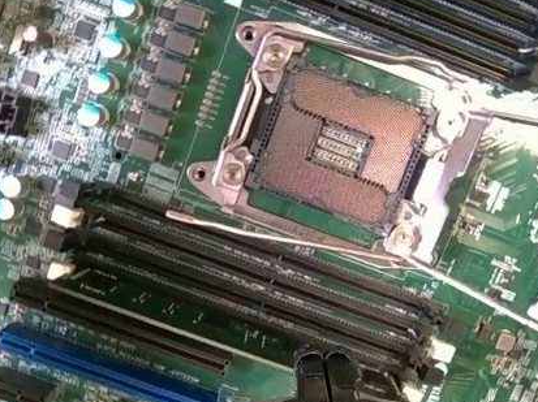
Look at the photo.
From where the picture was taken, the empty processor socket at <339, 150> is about 19.6 cm away.
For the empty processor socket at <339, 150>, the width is 6.0 cm.
